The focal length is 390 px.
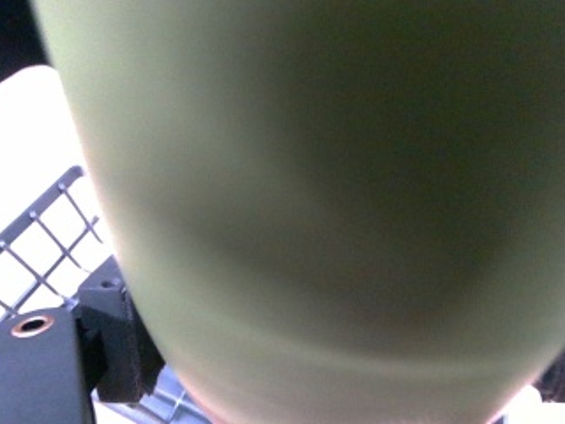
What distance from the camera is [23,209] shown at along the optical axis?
194 mm

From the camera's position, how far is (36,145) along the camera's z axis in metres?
0.380

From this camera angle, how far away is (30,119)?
0.405 meters

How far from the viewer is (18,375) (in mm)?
57

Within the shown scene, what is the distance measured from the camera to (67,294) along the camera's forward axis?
0.274 metres

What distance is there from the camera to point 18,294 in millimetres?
286

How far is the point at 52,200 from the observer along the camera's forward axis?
209 millimetres

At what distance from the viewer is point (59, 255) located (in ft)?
0.743
